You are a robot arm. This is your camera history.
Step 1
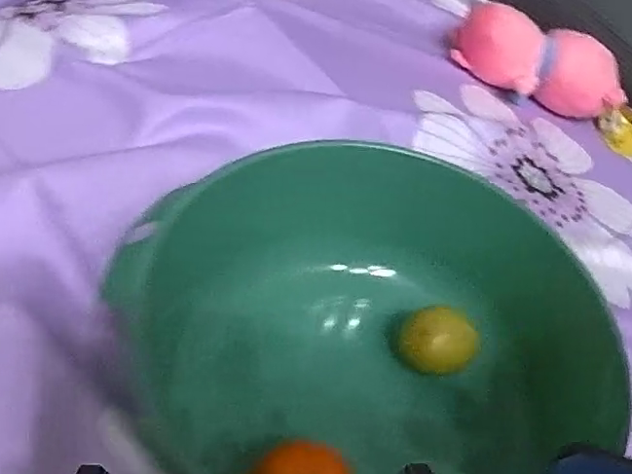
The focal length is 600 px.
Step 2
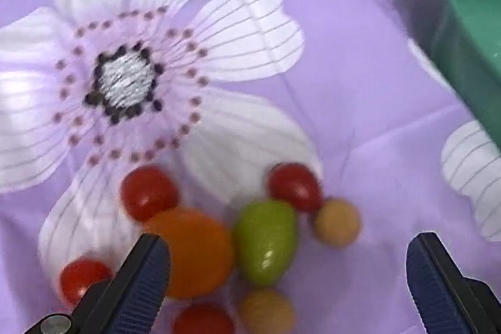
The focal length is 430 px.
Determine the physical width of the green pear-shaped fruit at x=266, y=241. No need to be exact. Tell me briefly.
I'd say 3 centimeters.
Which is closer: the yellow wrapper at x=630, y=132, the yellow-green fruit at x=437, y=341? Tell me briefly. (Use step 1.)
The yellow-green fruit is closer.
